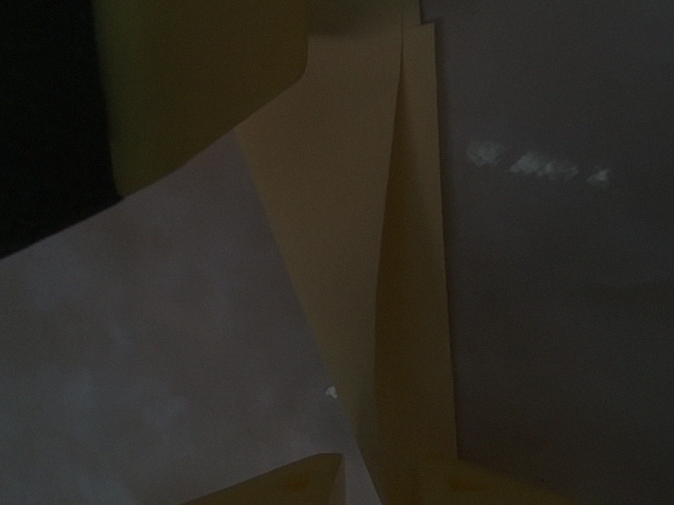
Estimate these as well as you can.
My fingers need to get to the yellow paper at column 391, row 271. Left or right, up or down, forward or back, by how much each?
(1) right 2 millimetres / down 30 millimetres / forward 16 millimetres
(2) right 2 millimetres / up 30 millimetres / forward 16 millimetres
(2) right 2 millimetres / up 30 millimetres / forward 16 millimetres
